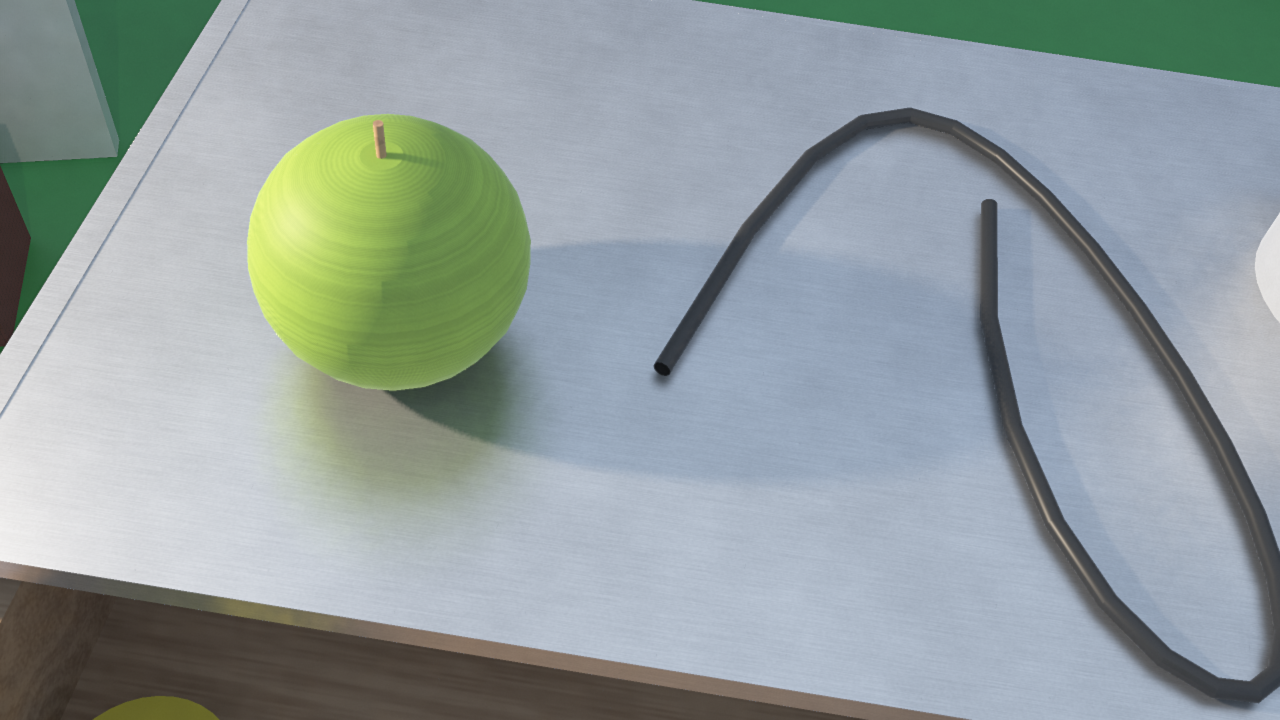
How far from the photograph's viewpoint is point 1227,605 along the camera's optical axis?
0.322 m

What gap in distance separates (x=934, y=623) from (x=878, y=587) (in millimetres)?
16

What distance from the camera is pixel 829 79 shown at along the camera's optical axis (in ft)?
1.484

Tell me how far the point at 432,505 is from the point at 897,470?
12.8 cm

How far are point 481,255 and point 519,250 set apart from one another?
0.053ft

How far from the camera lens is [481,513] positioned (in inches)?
12.67

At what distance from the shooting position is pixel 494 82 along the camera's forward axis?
17.17 inches

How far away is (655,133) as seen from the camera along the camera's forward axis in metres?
0.425

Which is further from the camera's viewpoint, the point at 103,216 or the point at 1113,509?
the point at 103,216

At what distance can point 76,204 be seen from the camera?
80.32 inches

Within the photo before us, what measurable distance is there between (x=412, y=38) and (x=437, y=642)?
239mm

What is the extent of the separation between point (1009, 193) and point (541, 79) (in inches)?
6.64

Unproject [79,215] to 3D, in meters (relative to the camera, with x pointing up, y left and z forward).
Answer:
(0.239, 0.926, 2.025)

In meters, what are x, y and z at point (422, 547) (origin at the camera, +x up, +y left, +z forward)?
(-0.048, 0.056, 0.314)

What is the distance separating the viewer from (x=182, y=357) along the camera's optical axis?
0.347 metres

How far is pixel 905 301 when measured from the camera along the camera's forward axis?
38.3 cm

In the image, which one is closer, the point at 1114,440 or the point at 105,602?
the point at 1114,440

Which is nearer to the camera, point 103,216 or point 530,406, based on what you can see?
point 530,406

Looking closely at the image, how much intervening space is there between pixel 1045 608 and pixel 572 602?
12.2 cm

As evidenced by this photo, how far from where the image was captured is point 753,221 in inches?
15.47

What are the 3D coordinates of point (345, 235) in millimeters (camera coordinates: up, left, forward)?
(30, 71, 295)
